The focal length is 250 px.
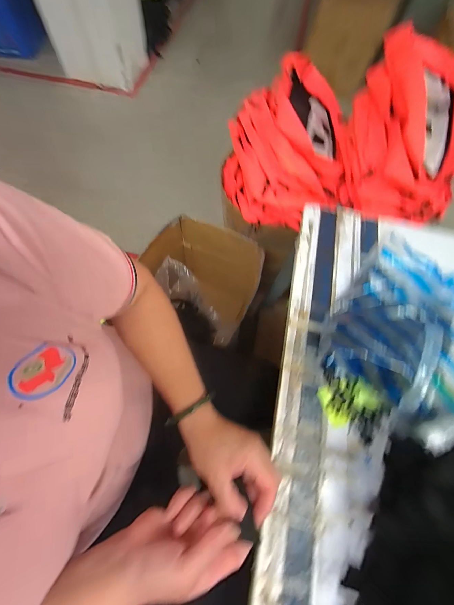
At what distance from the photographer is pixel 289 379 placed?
457 millimetres

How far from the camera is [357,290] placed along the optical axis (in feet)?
1.619

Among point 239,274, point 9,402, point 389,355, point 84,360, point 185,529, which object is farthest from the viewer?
point 239,274

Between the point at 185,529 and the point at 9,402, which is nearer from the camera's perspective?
the point at 9,402

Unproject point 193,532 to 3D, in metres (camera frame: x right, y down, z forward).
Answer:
(-0.039, 0.246, 0.280)

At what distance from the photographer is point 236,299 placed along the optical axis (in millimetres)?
1277

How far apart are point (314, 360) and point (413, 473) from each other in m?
0.185

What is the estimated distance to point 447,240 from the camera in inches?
24.83

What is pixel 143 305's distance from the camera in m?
0.314

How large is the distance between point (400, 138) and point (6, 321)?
2.818 ft

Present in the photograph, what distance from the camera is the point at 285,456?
0.411m

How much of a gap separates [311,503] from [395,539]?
9.9 cm

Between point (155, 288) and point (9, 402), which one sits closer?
point (9, 402)

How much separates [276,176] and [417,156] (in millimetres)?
334

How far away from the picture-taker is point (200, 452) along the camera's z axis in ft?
0.942

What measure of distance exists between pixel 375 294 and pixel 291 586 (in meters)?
0.453

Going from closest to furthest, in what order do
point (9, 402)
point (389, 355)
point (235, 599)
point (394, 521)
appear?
point (9, 402)
point (394, 521)
point (389, 355)
point (235, 599)

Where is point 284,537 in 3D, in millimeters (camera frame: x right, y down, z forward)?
(77, 323, 371)

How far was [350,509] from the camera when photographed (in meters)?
0.400

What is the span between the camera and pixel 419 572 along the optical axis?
0.991 feet

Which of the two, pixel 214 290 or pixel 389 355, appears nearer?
pixel 389 355

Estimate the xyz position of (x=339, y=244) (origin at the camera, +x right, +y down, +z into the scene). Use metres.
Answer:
(0.251, -0.135, 0.587)

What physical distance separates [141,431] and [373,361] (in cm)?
36.3
